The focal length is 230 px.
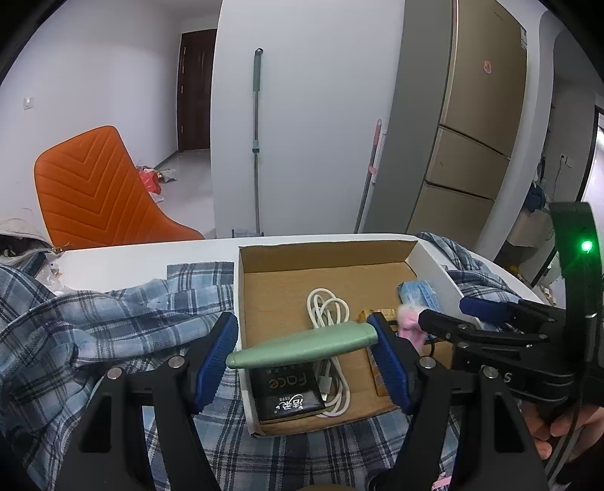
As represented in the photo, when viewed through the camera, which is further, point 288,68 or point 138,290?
point 288,68

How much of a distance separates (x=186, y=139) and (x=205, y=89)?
0.909 meters

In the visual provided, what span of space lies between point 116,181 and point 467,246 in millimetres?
1623

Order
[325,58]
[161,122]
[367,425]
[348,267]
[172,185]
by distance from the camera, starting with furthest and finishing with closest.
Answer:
[161,122], [172,185], [325,58], [348,267], [367,425]

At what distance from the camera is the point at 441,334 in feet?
0.465

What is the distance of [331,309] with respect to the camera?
219mm

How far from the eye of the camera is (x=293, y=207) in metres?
1.367

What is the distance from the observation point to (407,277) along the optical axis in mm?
293

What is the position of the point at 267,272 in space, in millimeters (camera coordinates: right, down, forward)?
(-40, 20, 269)

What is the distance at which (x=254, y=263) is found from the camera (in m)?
0.256

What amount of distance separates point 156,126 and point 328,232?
2.809 metres

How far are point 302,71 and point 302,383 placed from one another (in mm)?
1244

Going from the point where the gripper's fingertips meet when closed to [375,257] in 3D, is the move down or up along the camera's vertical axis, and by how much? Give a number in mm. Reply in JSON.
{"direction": "up", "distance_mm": 32}

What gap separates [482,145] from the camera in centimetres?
68.7

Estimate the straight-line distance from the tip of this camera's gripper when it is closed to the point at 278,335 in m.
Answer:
0.090

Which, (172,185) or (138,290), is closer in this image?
(138,290)

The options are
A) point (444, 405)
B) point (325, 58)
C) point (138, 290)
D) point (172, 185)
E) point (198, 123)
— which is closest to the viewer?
point (444, 405)

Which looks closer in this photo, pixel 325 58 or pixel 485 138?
pixel 485 138

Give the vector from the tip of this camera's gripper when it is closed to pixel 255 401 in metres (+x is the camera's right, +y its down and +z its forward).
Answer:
(-0.034, 0.072, 0.011)

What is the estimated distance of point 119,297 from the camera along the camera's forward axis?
20.1 cm

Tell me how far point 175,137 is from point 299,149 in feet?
10.203

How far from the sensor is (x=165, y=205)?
74.06 inches

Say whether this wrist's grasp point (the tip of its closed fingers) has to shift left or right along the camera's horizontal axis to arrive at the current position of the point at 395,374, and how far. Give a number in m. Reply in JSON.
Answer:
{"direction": "right", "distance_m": 0.034}

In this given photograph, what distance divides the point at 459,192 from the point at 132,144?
2987 millimetres

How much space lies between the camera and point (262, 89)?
3.040ft

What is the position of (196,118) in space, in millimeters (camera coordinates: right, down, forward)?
(-1689, -2173, 2964)

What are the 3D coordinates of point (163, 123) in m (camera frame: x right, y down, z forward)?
(-2.013, -1.905, 2.530)
